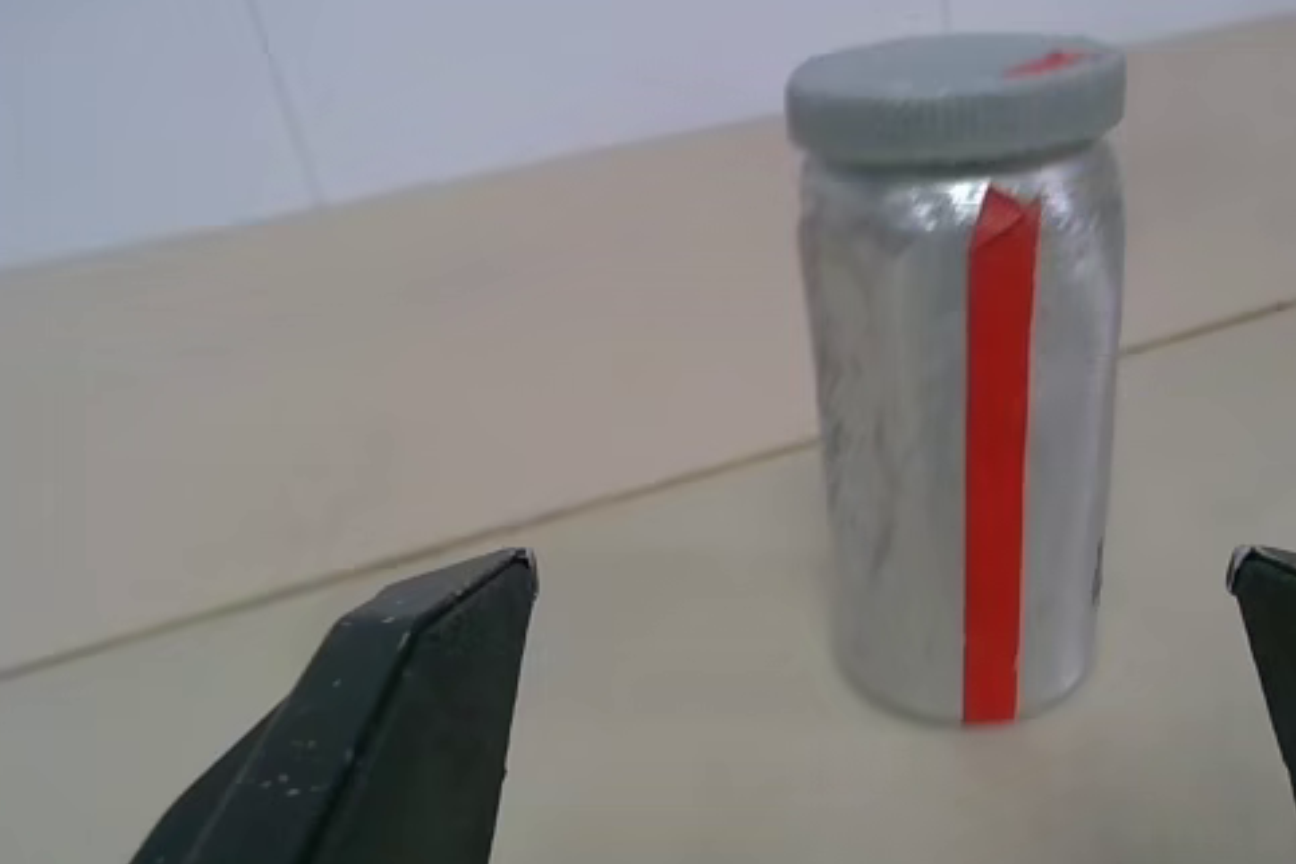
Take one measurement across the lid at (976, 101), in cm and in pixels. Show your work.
True span ≈ 4.7 cm
Edges: (784, 101), (1122, 101)
Span in the image = 1122 - 784 = 338 px
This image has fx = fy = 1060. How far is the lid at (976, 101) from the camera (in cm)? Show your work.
Distance = focal length · true span / span in the image = 1060 · 4.7 / 338 = 14.7 cm
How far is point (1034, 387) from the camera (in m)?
0.158
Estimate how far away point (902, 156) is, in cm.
14.2
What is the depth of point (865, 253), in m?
0.149
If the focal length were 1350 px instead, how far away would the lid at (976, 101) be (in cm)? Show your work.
Distance = focal length · true span / span in the image = 1350 · 4.7 / 338 = 18.8 cm
